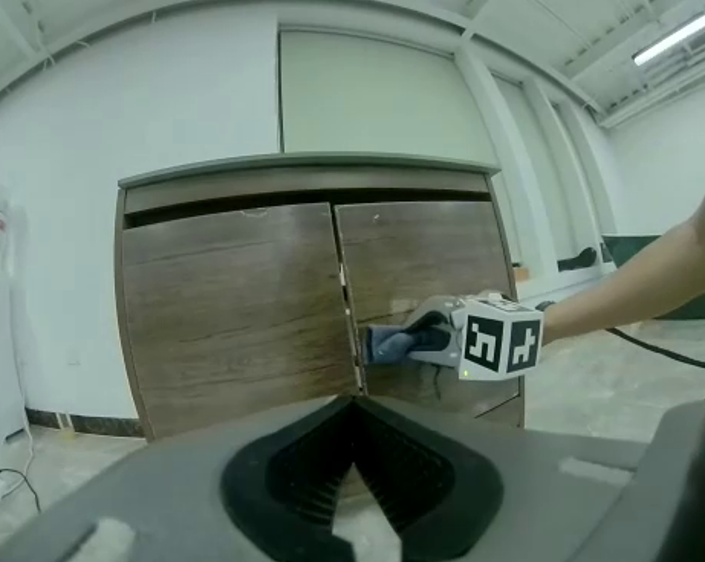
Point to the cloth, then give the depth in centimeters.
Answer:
(390, 344), 34.2 centimeters

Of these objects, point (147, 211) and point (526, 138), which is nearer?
point (147, 211)

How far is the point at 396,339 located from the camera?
347 millimetres

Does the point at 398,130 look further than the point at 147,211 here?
Yes

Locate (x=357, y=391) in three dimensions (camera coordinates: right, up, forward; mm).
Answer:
(9, -187, 364)

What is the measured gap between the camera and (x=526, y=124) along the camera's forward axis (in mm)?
1582

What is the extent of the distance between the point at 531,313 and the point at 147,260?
0.522 m

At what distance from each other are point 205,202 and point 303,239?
0.177 m

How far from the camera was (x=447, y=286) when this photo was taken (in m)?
0.420

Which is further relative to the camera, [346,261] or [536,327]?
[346,261]

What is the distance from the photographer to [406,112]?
129.2 cm

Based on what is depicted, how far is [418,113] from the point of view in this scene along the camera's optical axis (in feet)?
4.301

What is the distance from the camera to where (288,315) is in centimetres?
34.7

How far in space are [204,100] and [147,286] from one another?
1.135m

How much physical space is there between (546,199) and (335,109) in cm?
175.5

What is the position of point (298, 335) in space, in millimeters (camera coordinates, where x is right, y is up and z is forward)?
(-84, -85, 349)

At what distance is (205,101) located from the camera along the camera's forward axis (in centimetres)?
83.8

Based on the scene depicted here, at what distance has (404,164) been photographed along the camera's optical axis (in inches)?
16.33
